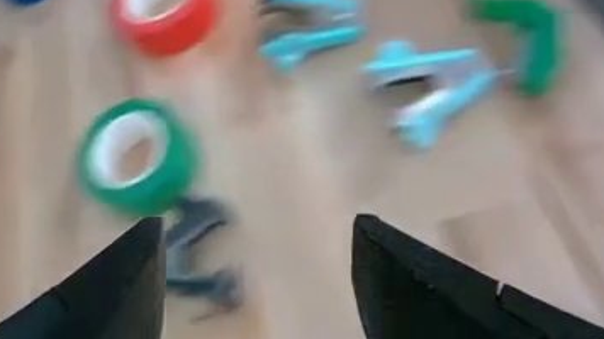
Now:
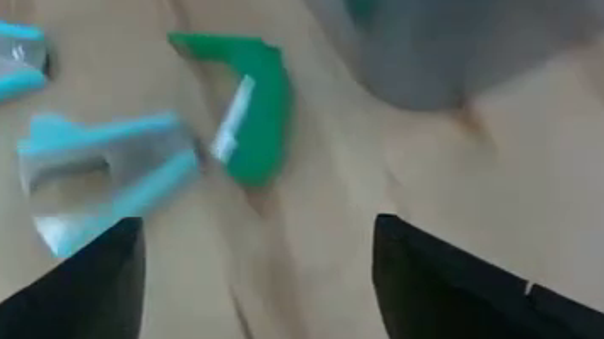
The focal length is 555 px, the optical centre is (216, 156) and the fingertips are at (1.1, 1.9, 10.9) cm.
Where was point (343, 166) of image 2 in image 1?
out of view
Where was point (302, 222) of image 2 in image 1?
[576, 117]
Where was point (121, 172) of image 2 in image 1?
[447, 83]
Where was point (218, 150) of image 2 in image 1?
[510, 70]
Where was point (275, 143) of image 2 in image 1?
[552, 67]
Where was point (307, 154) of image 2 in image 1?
[573, 75]
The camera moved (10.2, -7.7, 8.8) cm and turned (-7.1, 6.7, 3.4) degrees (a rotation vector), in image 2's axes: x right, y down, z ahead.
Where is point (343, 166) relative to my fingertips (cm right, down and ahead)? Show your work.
Same point in image 1: out of view, so can't triangulate
Estimated depth ≈ 17.0 cm
Right of the camera = (x - centre x) * depth / focal length = (343 - 216) * 17.0 / 555 = 3.9 cm
Down from the camera = (y - centre y) * depth / focal length = (166 - 156) * 17.0 / 555 = 0.3 cm
From the fingertips = (right, down, depth) - fingertips = (3.9, 0.3, 17.0) - (1.1, 1.9, 10.9) = (2.8, -1.6, 6.1) cm
Is that point where the fingertips would close? no
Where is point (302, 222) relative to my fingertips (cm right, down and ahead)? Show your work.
Same point in image 1: (576, 117)
Lens distortion: small
Without the rotation = (576, 117) rotated by (7.1, -6.7, -3.4) degrees = (491, 33)
Parallax in x = 491 - 302 = 189 px
Pixels from centre = 491 - 216 = 275 px
Depth = (focal length * move right - pixels from centre * move ahead) / parallax = (555 * 10.2 - 275 * 8.8) / 189 = (5661 - 2420) / 189 = 3241 / 189 = 17.1 cm
Right of the camera = (x - centre x) * depth / focal length = (302 - 216) * 17.1 / 555 = 2.6 cm
Down from the camera = (y - centre y) * depth / focal length = (222 - 156) * 17.1 / 555 = 2.0 cm
From the fingertips = (right, down, depth) - fingertips = (2.6, 2.0, 17.1) - (1.1, 1.9, 10.9) = (1.5, 0.1, 6.2) cm
Is that point where the fingertips would close? no
